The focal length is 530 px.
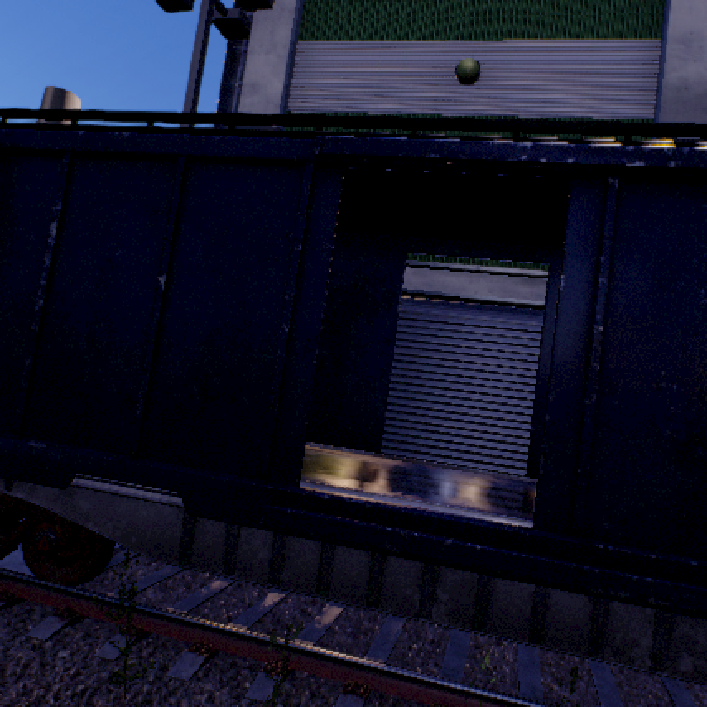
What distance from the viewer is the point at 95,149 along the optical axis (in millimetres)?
5626

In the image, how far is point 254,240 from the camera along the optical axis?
5.08 meters

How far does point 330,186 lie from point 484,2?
7.73 metres

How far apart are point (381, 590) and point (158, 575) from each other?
3.58 meters

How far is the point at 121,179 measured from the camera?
5582 mm

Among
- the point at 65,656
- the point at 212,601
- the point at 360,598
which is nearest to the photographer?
the point at 360,598

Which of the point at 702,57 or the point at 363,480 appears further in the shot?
the point at 702,57

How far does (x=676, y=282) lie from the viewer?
155 inches

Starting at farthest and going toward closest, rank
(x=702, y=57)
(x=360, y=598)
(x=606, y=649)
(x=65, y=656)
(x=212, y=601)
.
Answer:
1. (x=702, y=57)
2. (x=212, y=601)
3. (x=65, y=656)
4. (x=360, y=598)
5. (x=606, y=649)

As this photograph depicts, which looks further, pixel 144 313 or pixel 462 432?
pixel 462 432

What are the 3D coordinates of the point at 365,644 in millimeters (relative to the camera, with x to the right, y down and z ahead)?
(148, 3058, 5642)

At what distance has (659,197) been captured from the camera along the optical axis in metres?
4.03

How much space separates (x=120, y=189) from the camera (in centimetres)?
558

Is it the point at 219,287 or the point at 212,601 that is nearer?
the point at 219,287

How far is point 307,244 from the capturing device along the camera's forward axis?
16.1 ft

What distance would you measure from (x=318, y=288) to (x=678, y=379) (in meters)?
3.09

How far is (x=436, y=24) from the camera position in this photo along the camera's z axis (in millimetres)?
10135

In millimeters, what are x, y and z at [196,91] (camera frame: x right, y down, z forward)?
(-2968, -5042, 10469)

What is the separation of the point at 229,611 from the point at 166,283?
368cm

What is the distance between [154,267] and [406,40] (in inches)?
309

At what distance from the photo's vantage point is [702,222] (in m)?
3.92

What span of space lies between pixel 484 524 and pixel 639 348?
188 centimetres

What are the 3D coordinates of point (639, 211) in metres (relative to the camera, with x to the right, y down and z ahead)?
(2.34, -1.16, 4.07)
